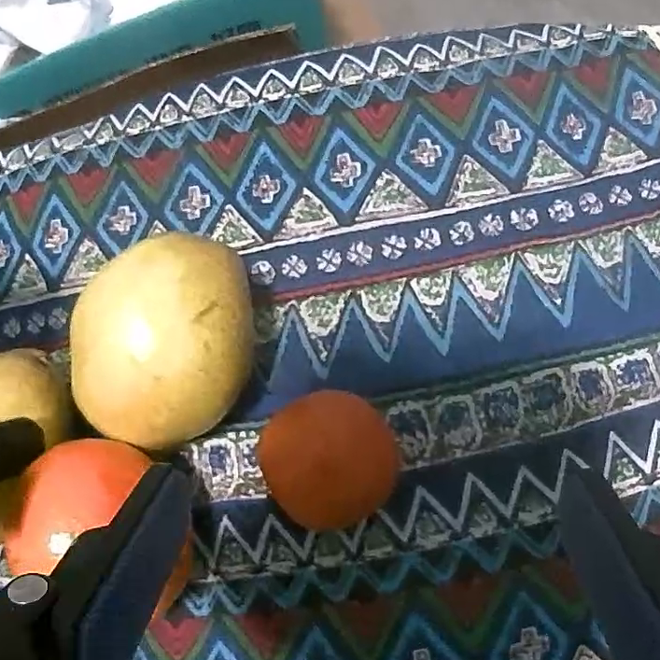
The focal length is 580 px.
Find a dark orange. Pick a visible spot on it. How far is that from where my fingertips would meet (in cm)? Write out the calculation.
Where the fingertips would meet: at (377, 486), depth ≈ 12.9 cm
Dark orange: at (330, 459), depth ≈ 17.0 cm
Ahead = object depth - fingertip depth = 17.0 - 12.9 = 4.1 cm
Right of the fingertips ≈ -1.4 cm
Down from the fingertips ≈ 0.3 cm
Distance = sqrt(ahead^2 + right^2 + down^2) = sqrt(4.1^2 + (-1.4)^2 + 0.3^2) = 4.3 cm
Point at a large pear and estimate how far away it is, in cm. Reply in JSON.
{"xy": [161, 341], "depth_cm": 17.1}
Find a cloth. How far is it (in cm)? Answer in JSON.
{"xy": [491, 285], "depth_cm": 22.6}
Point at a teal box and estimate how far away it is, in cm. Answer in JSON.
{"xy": [118, 51], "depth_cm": 36.6}
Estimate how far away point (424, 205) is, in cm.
24.3
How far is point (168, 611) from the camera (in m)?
0.19
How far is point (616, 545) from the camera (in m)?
0.09
